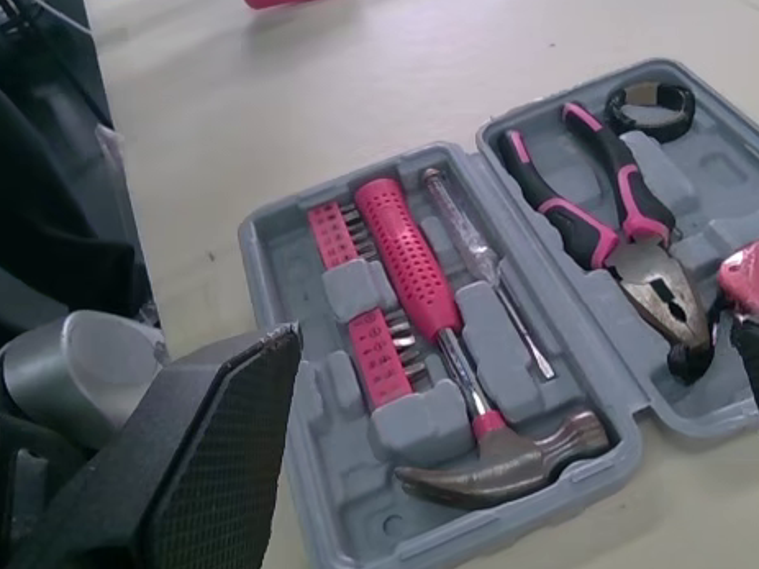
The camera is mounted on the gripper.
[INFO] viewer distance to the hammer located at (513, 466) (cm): 22.7
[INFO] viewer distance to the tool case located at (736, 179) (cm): 30.0
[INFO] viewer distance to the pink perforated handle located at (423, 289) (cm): 27.9
